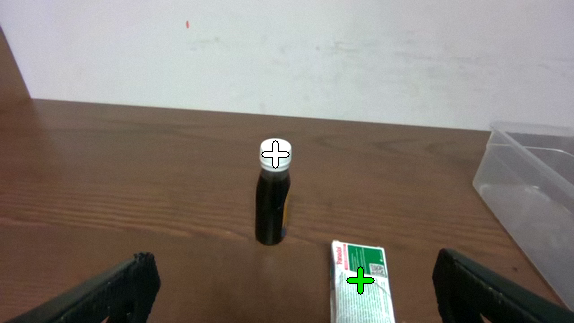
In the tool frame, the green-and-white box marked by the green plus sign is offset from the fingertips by 2.4 inches to the right, 5.1 inches down and 4.3 inches forward.
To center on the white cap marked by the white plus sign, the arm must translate left.
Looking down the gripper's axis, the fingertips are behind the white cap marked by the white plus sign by 6.8 inches.
